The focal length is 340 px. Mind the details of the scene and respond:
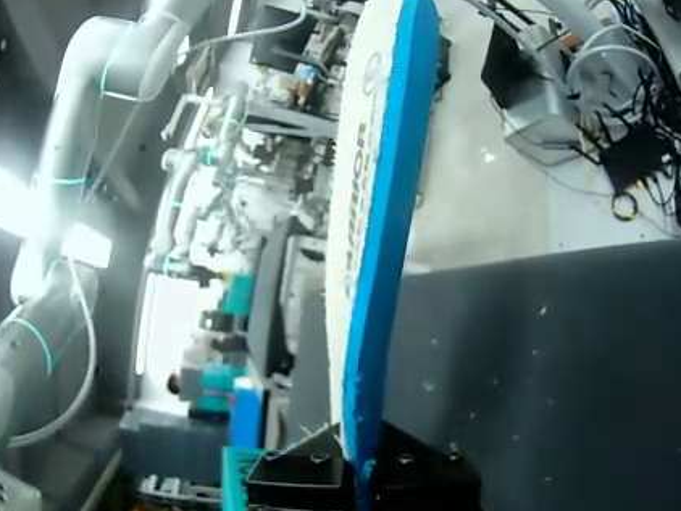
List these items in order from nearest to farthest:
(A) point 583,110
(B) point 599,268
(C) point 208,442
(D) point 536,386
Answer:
(B) point 599,268, (D) point 536,386, (A) point 583,110, (C) point 208,442

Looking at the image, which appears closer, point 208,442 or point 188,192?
point 188,192

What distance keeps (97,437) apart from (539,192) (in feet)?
16.834

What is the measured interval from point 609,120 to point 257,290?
2.106m

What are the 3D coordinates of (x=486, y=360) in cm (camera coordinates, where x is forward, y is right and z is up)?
(23.5, 11.2, -7.8)

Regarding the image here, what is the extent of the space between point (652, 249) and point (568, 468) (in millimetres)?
136

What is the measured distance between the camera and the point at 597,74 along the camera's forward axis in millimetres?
649

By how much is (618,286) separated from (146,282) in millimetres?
4896

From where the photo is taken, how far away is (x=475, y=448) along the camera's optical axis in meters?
0.214

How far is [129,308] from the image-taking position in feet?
13.634

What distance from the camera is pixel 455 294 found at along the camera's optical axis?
0.293 m

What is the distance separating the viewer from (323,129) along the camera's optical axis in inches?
84.10

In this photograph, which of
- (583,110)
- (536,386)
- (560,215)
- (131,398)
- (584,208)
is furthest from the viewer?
(131,398)

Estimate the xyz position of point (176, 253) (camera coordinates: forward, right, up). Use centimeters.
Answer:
(151.8, -79.0, 2.8)

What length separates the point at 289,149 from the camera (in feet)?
12.046

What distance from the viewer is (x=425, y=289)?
13.60 inches

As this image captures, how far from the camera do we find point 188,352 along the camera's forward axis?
393.4 cm

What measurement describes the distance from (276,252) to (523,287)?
149.3 cm

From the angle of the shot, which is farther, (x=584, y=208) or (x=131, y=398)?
(x=131, y=398)

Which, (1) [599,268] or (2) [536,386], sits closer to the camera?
(1) [599,268]

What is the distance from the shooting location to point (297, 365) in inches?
30.63

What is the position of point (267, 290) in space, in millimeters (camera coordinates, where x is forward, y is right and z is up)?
(1663, -365, -171)

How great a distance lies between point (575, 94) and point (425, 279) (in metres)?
0.702
